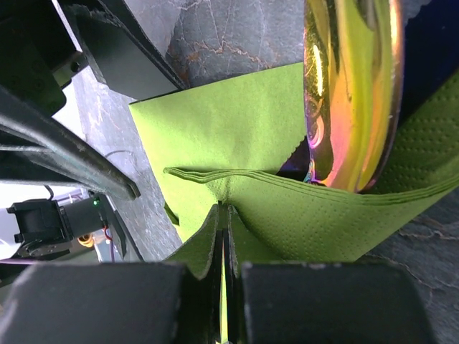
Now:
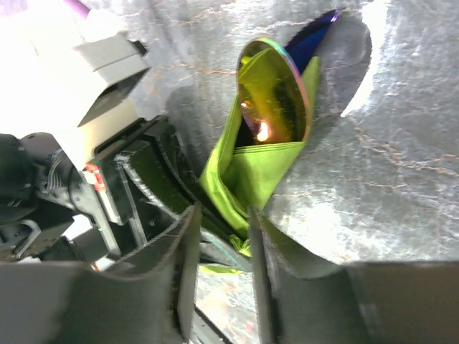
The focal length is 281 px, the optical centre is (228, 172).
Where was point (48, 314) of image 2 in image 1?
on the gripper
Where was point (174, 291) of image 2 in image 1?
on the gripper
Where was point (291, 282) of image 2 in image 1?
on the gripper
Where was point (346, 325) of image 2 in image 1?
on the gripper
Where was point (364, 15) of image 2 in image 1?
out of view
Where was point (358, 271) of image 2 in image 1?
on the gripper
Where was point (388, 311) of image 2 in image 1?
on the gripper
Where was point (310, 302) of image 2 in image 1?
on the gripper
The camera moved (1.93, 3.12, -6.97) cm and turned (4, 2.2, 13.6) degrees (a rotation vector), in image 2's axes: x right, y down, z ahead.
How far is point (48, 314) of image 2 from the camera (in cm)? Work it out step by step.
Match in image 1: it moves with the camera, so can't triangulate
Depth ≈ 3.0 cm
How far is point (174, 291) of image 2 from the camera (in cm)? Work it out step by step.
Match in image 1: it moves with the camera, so can't triangulate
Depth ≈ 7.3 cm
